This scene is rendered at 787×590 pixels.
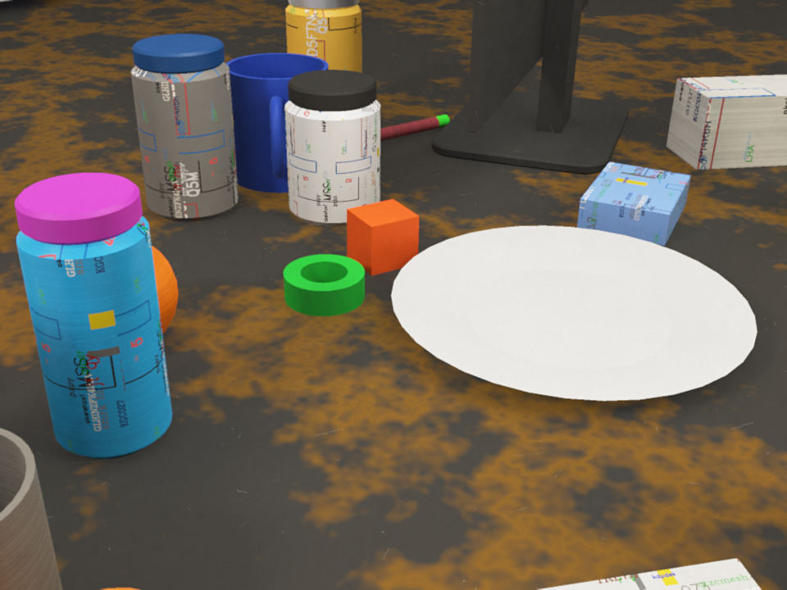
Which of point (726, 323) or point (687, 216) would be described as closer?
point (726, 323)

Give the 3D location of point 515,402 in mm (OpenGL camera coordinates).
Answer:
(69, -61, -519)

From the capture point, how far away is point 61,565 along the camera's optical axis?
404mm

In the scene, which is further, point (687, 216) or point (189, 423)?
point (687, 216)

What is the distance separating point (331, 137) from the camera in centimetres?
68.8

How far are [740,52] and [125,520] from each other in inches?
44.17

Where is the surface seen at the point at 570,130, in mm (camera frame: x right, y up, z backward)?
(178, 165, -921)

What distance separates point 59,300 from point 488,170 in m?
0.503

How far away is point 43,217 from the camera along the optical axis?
1.323 ft

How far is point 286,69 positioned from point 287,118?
13.9 cm

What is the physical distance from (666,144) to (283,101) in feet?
1.292

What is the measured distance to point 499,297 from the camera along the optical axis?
0.620 metres

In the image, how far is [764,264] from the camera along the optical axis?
0.681 m

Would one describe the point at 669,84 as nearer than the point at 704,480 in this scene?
No

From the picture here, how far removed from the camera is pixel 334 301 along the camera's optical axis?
0.599m

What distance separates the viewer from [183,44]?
2.278ft

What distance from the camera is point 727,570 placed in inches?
13.75
